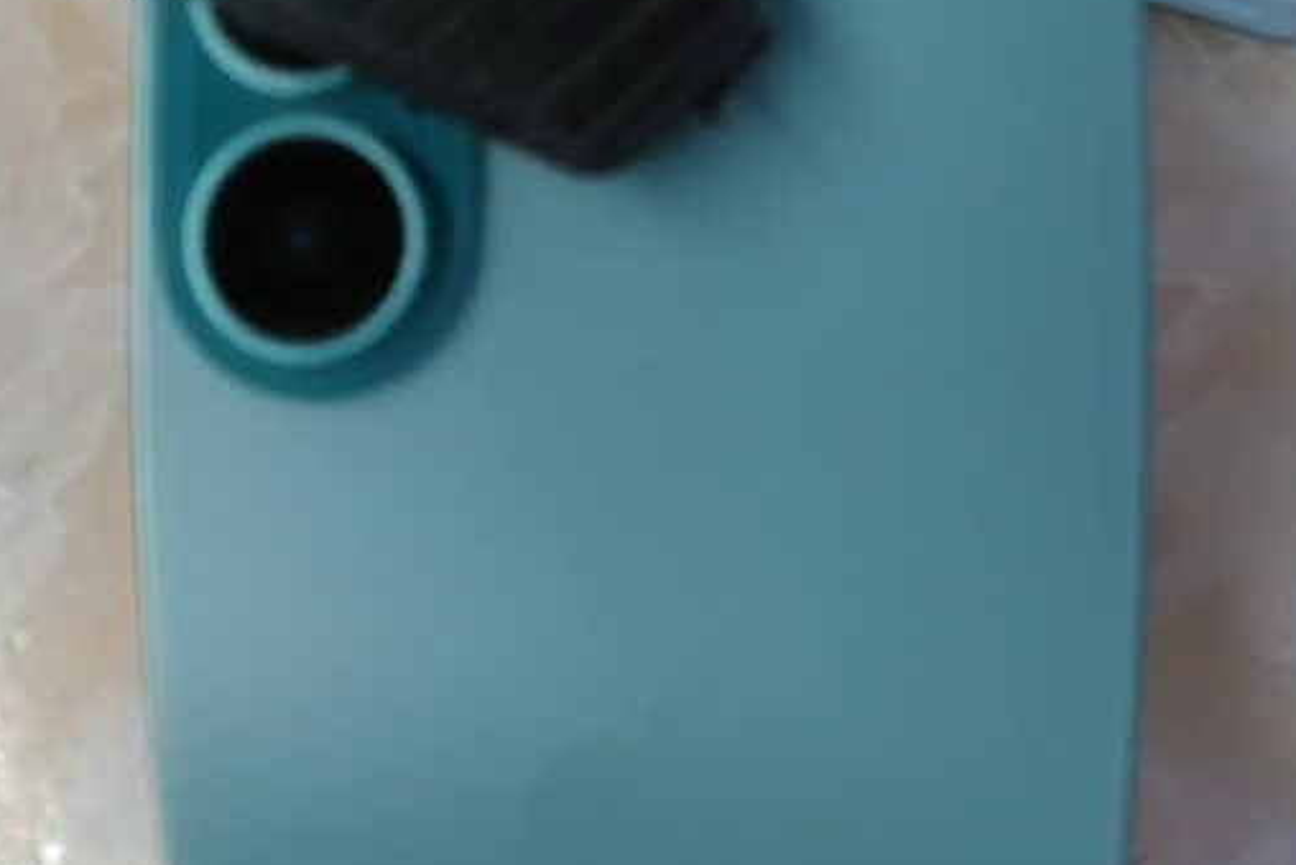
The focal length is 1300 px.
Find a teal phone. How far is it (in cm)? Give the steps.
Position in the image: (664, 539)
Opposite edges: (136, 412), (1146, 412)
Apparent span = 1146 - 136 = 1010 px
True span ≈ 7.2 cm
Distance from the camera = focal length × true span / apparent span = 1300 × 7.2 / 1010 = 9.3 cm
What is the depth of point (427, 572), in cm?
9.2
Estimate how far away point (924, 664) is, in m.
0.09
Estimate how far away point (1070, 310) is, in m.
0.09
